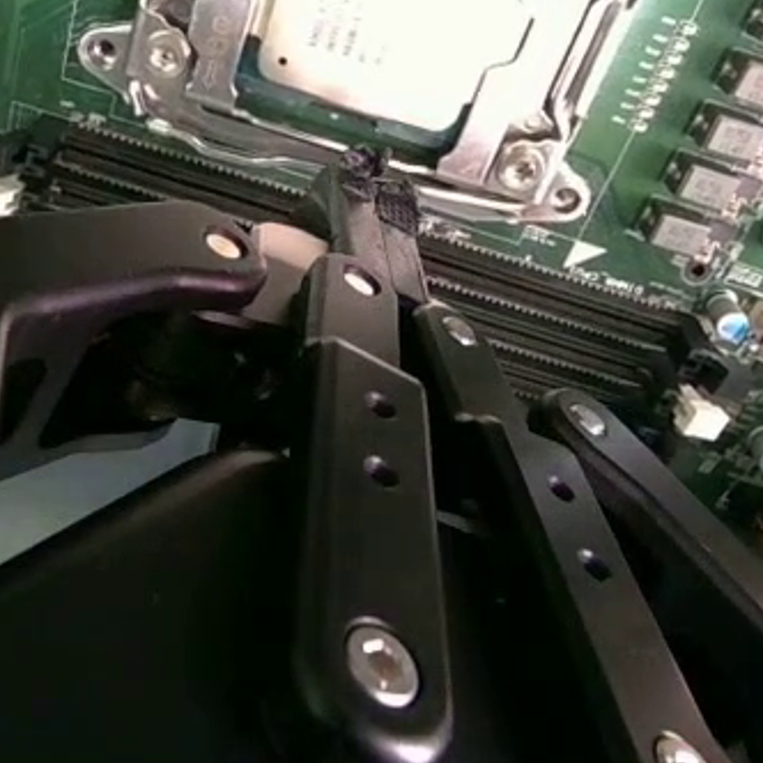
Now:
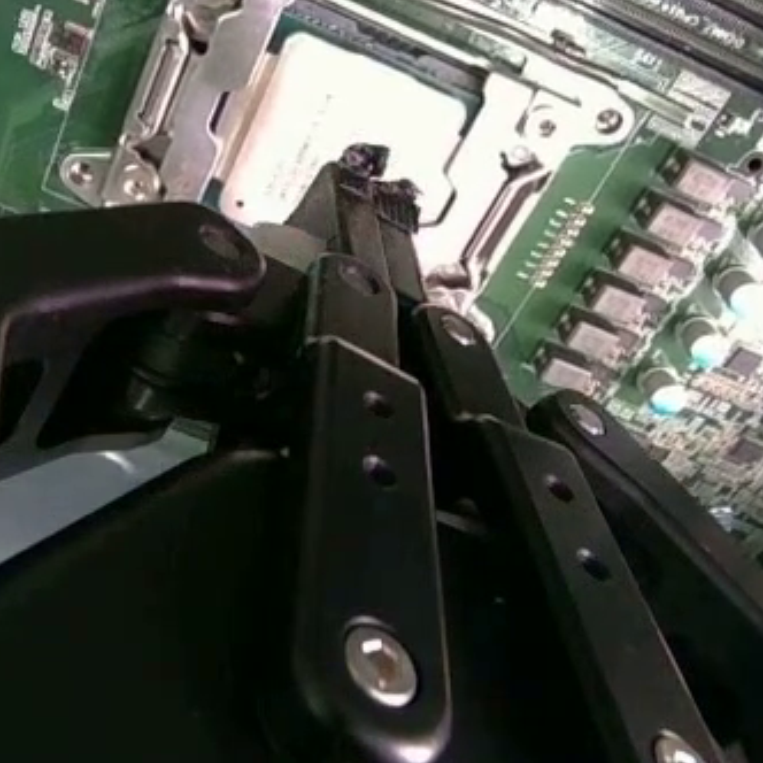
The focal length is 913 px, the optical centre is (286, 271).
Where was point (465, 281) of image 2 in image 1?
[551, 131]
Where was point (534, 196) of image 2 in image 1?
[625, 15]
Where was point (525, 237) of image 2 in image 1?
[618, 72]
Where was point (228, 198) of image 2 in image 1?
[269, 56]
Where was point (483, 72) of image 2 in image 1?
out of view
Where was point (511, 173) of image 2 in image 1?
out of view
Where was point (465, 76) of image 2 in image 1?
out of view
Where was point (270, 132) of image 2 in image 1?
out of view
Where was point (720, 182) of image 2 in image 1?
out of view
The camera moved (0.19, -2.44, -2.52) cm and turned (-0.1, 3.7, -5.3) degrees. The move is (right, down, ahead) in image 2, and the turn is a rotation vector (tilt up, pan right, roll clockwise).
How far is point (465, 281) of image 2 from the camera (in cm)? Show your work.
Same point in image 1: (551, 131)
Lens distortion: small
Without the rotation = (551, 131) rotated by (0.1, -3.7, 5.3) degrees = (500, 154)
Shift in y = 154 - 281 = -127 px
Pixels from centre = 154 - 271 = -117 px
Depth = (focal length × move down - pixels from centre × move ahead) / shift = (913 × (-2.44) - (-117) × (-2.52)) / (-127) = (-2227.72 - 294.84) / (-127) = -2522.56 / (-127) = 19.9 cm
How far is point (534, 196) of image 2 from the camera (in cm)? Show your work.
Same point in image 1: (625, 15)
Lens distortion: small
Without the rotation = (625, 15) rotated by (0.1, -3.7, 5.3) degrees = (581, 48)
Shift in y = 48 - 196 = -148 px
Pixels from centre = 48 - 271 = -223 px
Depth = (focal length × move down - pixels from centre × move ahead) / shift = (913 × (-2.44) - (-223) × (-2.52)) / (-148) = (-2227.72 - 561.96) / (-148) = -2789.68 / (-148) = 18.8 cm
